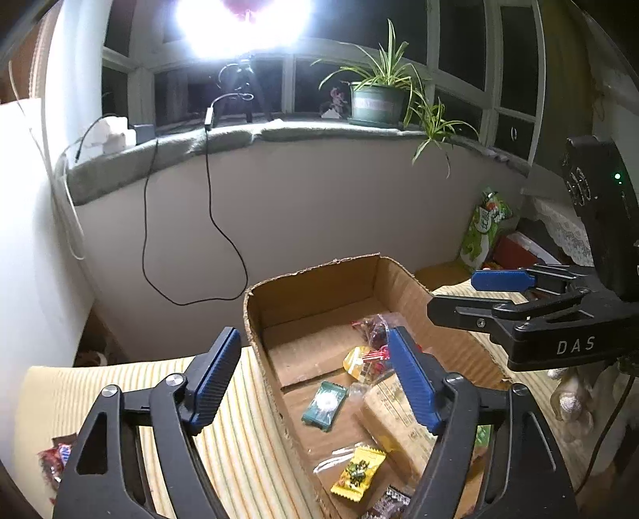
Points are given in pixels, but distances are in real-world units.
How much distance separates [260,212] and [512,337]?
1.570 ft

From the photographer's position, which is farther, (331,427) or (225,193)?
(225,193)

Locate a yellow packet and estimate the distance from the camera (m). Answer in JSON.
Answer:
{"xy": [358, 473], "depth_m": 0.132}

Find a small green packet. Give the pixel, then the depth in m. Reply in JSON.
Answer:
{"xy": [324, 405], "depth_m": 0.195}

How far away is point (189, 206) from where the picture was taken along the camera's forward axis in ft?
1.384

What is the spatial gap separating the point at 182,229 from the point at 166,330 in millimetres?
303

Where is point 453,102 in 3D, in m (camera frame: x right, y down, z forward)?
(0.962, -1.129, 1.213)

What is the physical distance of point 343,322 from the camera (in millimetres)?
277

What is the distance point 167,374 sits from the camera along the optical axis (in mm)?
209

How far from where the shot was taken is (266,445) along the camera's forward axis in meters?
0.165

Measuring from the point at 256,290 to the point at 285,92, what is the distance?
113.8 centimetres

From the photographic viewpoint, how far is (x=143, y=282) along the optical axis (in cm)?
45.9

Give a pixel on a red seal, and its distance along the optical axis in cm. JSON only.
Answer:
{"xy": [374, 327], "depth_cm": 23.5}

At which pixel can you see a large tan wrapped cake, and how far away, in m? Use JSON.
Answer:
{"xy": [383, 419], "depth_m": 0.154}

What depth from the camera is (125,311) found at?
0.483m

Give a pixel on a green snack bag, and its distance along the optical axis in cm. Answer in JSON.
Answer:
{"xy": [483, 227], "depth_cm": 69.9}

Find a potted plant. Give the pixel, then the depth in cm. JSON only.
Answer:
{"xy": [379, 100], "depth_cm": 47.2}

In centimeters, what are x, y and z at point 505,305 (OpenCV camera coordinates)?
(9.3, 2.0, 9.2)

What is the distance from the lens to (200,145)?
36.8 cm

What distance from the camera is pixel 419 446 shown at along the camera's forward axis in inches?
5.21

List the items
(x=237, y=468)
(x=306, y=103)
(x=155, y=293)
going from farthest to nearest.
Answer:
1. (x=306, y=103)
2. (x=155, y=293)
3. (x=237, y=468)

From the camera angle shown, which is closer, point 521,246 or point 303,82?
point 521,246

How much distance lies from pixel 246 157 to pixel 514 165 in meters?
0.966
